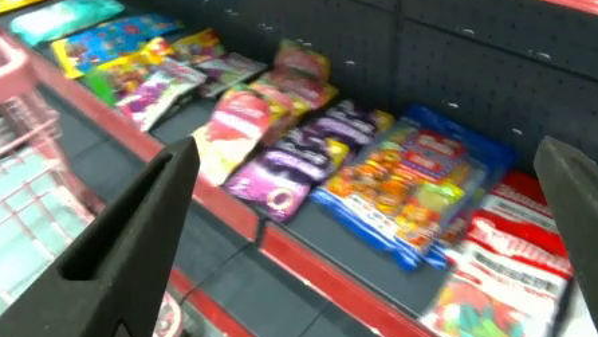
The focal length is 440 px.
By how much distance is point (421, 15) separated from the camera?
601 mm

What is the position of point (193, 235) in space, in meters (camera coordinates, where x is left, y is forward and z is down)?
(0.251, 1.098, 0.164)

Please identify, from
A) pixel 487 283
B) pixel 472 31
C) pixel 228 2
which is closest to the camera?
pixel 487 283

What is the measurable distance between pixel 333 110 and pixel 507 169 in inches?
11.28

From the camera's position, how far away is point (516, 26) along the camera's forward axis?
0.517 metres

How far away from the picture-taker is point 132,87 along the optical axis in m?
0.819

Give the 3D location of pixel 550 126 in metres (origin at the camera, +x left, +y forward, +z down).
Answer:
(-0.334, 0.560, -0.055)

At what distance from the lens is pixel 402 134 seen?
2.087ft

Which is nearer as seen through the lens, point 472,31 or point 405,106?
point 472,31

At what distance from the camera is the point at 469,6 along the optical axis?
0.544m

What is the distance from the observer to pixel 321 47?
774 mm

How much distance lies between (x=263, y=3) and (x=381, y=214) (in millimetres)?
483

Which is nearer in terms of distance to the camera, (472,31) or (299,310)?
(472,31)

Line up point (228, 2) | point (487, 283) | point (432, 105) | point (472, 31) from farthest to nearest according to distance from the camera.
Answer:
point (228, 2)
point (432, 105)
point (472, 31)
point (487, 283)

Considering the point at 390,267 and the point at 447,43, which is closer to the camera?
the point at 390,267

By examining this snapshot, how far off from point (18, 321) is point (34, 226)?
1382 mm

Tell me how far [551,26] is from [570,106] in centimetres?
10.7

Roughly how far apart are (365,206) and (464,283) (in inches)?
5.84

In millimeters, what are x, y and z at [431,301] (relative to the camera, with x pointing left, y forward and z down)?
(-151, 490, 150)

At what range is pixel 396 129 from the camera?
646 millimetres

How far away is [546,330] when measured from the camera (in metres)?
0.430

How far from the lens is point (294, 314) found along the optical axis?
3.067ft

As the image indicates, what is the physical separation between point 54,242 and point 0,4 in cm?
60.3
